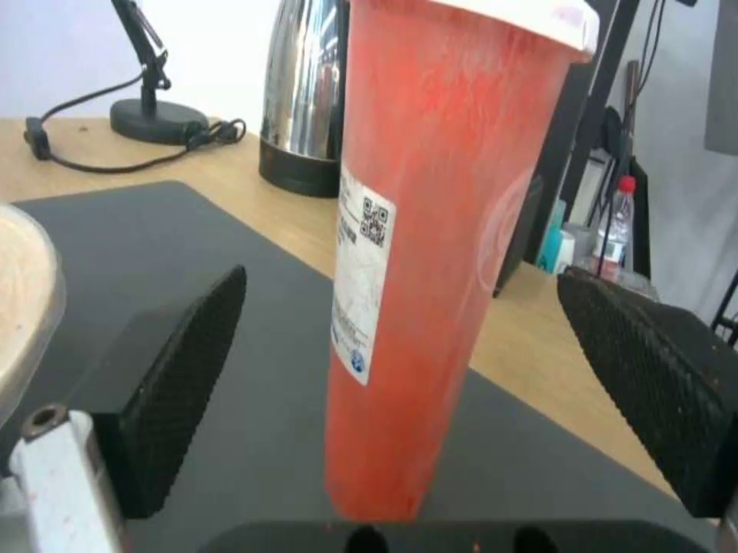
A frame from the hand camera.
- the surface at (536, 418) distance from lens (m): 0.274
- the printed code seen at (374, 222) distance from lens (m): 0.131
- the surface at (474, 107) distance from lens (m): 0.109
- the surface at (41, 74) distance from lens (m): 0.821
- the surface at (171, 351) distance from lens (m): 0.083
